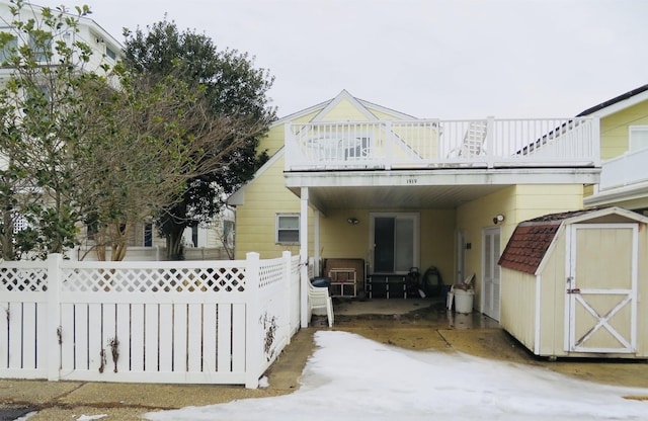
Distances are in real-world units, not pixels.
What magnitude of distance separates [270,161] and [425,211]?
479 cm

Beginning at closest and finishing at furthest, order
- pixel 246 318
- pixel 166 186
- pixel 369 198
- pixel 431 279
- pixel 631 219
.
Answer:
pixel 246 318 → pixel 631 219 → pixel 166 186 → pixel 369 198 → pixel 431 279

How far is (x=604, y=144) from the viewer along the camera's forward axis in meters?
10.9

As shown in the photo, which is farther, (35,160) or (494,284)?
(494,284)

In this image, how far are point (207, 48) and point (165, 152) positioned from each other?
24.7ft

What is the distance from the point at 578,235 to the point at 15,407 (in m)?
6.76

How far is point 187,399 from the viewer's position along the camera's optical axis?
394 cm

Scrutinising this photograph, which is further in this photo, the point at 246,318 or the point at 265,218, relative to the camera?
the point at 265,218

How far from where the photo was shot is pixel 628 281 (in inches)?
212

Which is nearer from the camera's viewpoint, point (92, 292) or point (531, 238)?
point (92, 292)

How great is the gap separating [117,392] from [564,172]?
7.46 metres

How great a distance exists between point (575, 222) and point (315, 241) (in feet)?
23.7

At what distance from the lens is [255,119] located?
12453 mm

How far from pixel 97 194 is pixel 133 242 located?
11013mm

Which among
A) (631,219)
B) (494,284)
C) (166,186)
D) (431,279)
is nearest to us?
(631,219)

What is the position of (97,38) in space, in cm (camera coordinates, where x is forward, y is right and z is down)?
(1783, -1009, -765)

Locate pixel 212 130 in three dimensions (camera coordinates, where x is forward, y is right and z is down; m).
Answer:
(10.64, -2.98, -2.14)

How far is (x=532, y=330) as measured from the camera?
561 cm

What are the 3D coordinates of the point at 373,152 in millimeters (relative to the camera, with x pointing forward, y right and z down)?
(7492, 920, -1090)

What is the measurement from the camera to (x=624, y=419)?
3.54 meters

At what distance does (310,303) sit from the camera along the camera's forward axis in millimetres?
8016

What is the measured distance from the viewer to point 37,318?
446cm

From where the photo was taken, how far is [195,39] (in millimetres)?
11695
